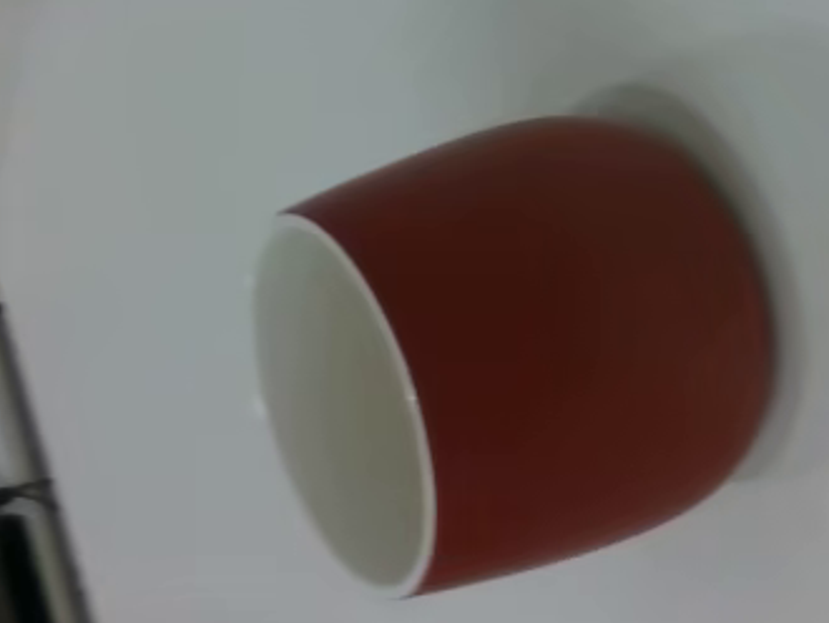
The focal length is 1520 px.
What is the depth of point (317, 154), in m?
0.486
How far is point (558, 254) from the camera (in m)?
0.295
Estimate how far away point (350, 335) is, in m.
0.335
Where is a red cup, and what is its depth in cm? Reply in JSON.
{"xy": [513, 337], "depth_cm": 28.4}
